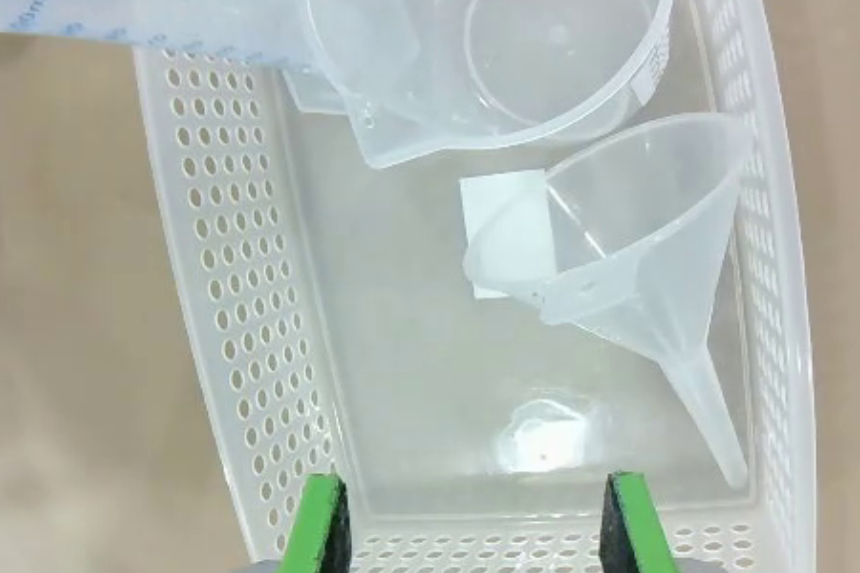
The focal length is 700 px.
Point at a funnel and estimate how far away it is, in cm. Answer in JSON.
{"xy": [646, 266], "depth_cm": 27.2}
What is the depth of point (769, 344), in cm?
23.5
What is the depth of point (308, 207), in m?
0.312
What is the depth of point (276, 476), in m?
0.279
